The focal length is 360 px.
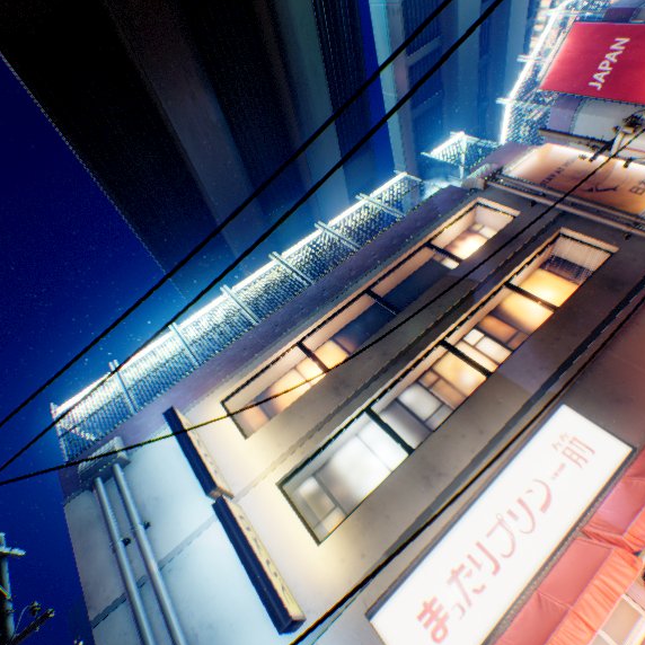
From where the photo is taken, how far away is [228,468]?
8.71m

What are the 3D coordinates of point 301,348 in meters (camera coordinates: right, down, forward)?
(-0.62, 0.79, 10.71)

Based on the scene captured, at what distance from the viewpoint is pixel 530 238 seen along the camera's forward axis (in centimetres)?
1123

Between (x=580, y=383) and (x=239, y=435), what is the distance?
27.3ft

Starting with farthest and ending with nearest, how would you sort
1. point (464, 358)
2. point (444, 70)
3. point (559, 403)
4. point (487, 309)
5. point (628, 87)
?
point (444, 70), point (628, 87), point (487, 309), point (464, 358), point (559, 403)

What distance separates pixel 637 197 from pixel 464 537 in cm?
1135

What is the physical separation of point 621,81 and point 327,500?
18.5 metres

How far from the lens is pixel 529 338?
912cm

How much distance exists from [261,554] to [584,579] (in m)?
5.41

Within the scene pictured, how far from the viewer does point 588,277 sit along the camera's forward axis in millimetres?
10096

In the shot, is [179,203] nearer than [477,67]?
Yes

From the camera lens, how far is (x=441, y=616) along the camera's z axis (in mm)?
6391

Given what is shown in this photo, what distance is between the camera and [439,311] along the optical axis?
33.6 ft

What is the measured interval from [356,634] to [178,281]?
70.2 feet

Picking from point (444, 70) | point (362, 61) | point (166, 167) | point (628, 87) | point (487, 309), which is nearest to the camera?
point (487, 309)

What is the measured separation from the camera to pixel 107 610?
7385 mm

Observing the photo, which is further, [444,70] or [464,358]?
[444,70]

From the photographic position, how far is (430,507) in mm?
7275

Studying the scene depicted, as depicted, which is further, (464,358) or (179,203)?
(179,203)

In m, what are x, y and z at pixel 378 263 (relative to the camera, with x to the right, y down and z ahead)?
(1.86, -1.97, 12.01)

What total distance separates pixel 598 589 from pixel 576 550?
33.7 inches

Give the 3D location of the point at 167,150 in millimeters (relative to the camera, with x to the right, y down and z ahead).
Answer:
(-8172, -9068, 19114)

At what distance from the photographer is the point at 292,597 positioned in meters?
6.71
